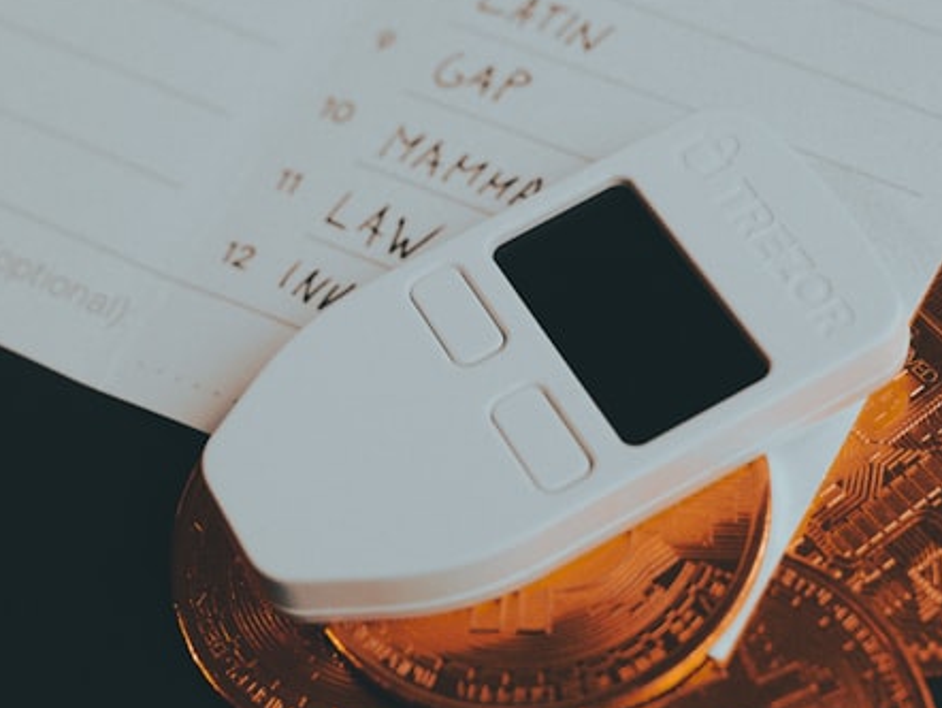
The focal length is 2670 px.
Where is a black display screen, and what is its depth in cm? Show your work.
Pixel: (629, 314)
Endpoints: (544, 222), (712, 404)
Size in the image = sqrt((712 - 544)^2 + (404 - 222)^2) = 248 px
Physical size: about 2.0 cm
Distance from the camera = focal length * physical size / size in the image = 2670 * 2.0 / 248 = 21.5 cm
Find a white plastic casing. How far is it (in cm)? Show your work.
Pixel: (472, 431)
Endpoints: (235, 534), (862, 233)
Size in the image = sqrt((862 - 235)^2 + (534 - 233)^2) = 696 px
Physical size: about 5.6 cm
Distance from the camera = focal length * physical size / size in the image = 2670 * 5.6 / 696 = 21.5 cm
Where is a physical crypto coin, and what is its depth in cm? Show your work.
Pixel: (580, 621)
Endpoints: (393, 694), (764, 544)
Size in the image = sqrt((764 - 393)^2 + (694 - 544)^2) = 400 px
Physical size: about 3.2 cm
Distance from the camera = focal length * physical size / size in the image = 2670 * 3.2 / 400 = 21.4 cm
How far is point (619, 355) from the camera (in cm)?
21.7
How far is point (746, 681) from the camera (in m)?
0.212
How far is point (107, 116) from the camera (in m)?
0.253
